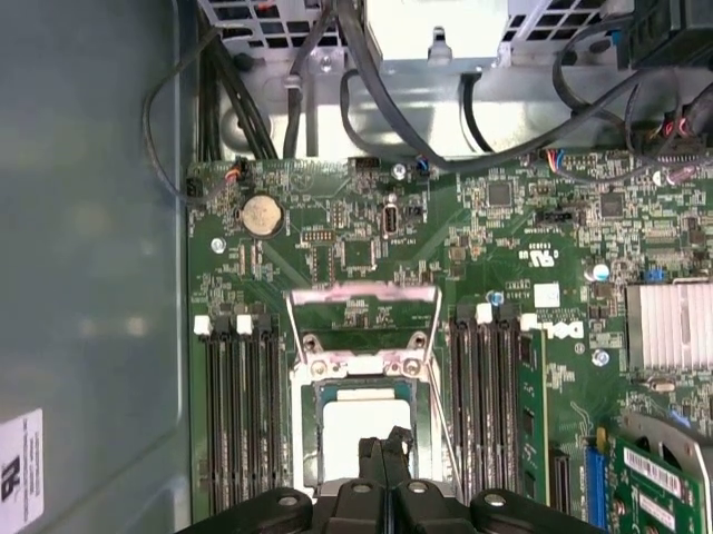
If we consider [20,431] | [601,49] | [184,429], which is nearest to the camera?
[20,431]

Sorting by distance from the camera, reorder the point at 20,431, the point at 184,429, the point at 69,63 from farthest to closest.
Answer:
the point at 184,429 → the point at 69,63 → the point at 20,431

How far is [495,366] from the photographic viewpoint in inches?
8.74

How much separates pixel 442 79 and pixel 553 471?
0.701ft

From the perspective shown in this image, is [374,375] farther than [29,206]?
Yes

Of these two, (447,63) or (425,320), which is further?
(425,320)

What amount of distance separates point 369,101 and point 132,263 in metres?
0.150

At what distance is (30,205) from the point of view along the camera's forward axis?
0.409 ft

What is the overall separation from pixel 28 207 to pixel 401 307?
0.160 m

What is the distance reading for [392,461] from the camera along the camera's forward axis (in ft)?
0.453

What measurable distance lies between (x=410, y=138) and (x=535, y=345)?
0.108 metres

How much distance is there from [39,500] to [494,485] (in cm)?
19.3

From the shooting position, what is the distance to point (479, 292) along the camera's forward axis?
22.7 cm

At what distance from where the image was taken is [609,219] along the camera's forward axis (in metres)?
0.228

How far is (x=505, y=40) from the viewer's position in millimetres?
236

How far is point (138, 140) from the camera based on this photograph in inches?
7.39

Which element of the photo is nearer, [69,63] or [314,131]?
[69,63]

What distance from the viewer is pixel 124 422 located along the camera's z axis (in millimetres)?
169

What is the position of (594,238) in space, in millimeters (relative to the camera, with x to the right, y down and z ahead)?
(124, -18, 228)

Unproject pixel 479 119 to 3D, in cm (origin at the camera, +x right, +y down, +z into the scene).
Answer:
(6.9, -8.5, 24.4)

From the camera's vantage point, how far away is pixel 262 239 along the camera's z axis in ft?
0.751

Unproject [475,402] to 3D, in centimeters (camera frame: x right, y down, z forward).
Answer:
(6.1, 6.5, 22.3)

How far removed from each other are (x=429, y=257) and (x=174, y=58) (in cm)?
16.5
